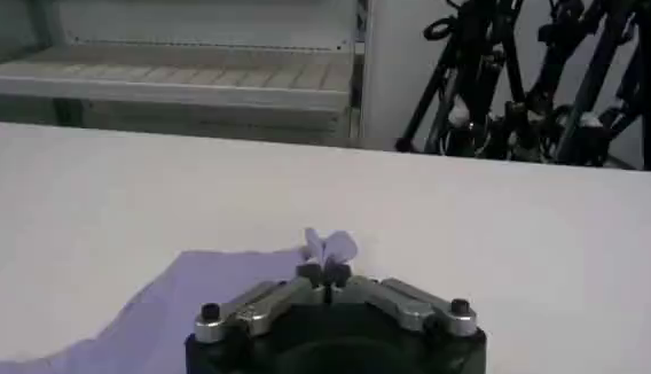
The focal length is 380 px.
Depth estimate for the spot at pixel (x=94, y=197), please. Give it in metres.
0.292
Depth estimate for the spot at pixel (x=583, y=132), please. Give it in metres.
0.862
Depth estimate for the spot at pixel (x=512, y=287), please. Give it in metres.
0.221
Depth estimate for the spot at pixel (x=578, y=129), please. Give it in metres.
0.830
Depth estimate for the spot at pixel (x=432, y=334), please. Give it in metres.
0.128
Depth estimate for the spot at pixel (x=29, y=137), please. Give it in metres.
0.391
